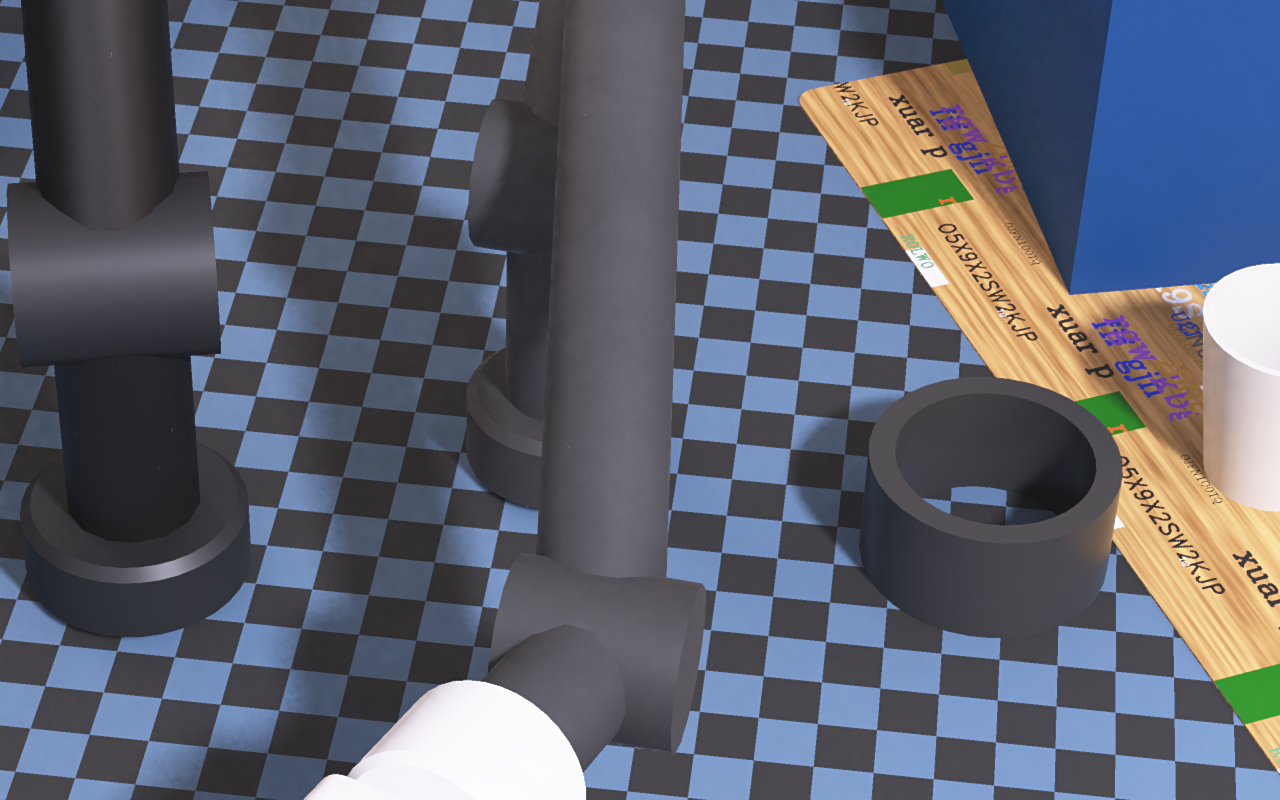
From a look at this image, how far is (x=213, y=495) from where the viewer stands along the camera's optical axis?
1261 mm

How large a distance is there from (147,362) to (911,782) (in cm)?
31.0

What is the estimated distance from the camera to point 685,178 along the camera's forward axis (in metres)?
1.483

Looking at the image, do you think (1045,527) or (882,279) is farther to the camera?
(882,279)

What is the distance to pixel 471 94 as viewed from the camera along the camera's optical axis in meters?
1.527

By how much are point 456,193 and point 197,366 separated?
15.8 cm

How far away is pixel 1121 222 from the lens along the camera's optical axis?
140.6cm

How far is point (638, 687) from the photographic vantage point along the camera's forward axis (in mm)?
1074

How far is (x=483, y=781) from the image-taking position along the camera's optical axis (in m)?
0.996

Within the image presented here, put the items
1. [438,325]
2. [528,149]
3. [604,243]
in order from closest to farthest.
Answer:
[604,243] < [528,149] < [438,325]

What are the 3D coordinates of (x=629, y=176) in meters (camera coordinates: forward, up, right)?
(1.162, 0.077, -0.004)

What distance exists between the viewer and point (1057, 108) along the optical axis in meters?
1.421

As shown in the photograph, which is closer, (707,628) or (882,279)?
(707,628)

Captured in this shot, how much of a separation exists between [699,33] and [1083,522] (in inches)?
16.25

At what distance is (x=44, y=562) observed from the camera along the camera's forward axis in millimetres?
1238

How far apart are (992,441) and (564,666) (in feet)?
1.018

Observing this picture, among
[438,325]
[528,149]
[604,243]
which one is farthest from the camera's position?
[438,325]

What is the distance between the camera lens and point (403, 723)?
3.354ft

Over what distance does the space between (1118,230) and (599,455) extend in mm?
375

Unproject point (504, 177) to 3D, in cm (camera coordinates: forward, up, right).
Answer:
(122.7, 8.1, -4.9)

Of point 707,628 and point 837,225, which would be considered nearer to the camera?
point 707,628

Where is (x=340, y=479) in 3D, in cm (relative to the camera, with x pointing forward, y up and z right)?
(132.3, -3.1, -11.7)

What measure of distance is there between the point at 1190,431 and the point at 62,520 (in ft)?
1.480
